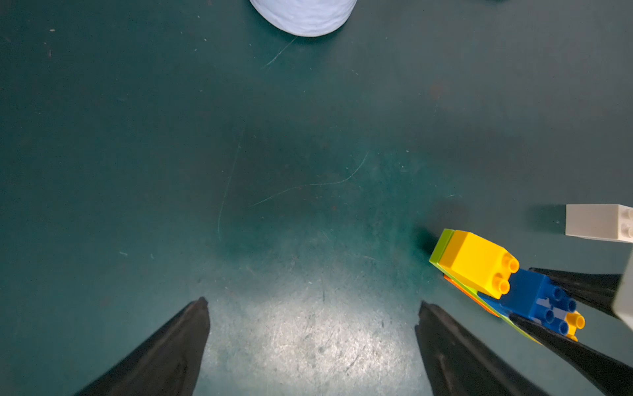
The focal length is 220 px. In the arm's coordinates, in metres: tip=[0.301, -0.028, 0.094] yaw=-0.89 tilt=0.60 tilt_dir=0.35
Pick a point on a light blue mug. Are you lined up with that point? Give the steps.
Light blue mug: pixel (303, 18)
Where the gripper would land if lowered straight down: (291, 269)
Error right in the image ~ 0.005 m
Error up in the image ~ 0.181 m
Image right, in the arm's axes = (cos(yaw), sin(yaw)) = (cos(-0.89), sin(-0.89)) = (0.629, -0.777)
Image up, in the arm's axes = (-sin(yaw), cos(yaw)) = (0.777, 0.629)
Move = error right * image right + error up * image up = 0.005 * (0.629, -0.777) + 0.181 * (0.777, 0.629) = (0.144, 0.110) m
Target = tip + move = (0.301, -0.028) + (0.144, 0.110) = (0.445, 0.082) m
Length of the move = sqrt(0.144**2 + 0.110**2) = 0.181 m
Lined up (within 0.02 m)? 0.181 >= 0.02, so no
